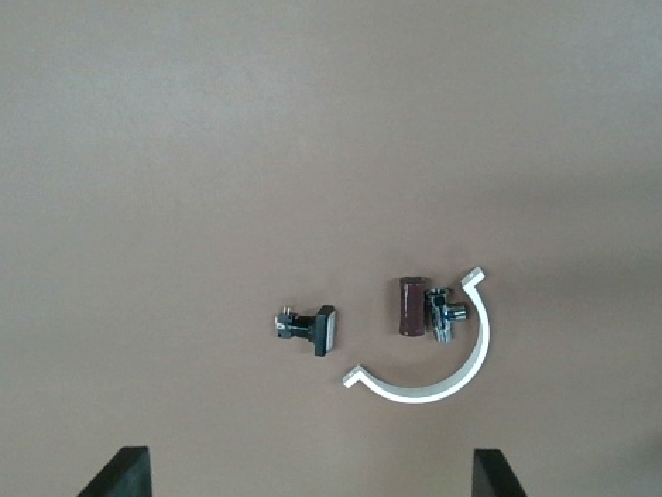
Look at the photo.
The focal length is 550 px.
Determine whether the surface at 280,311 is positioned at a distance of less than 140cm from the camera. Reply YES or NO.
YES

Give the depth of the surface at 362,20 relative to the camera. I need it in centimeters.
55.4

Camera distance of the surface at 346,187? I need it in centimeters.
58.9

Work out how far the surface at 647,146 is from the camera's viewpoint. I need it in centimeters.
55.7

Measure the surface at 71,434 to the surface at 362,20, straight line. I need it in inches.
23.3

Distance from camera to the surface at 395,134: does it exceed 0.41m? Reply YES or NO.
YES

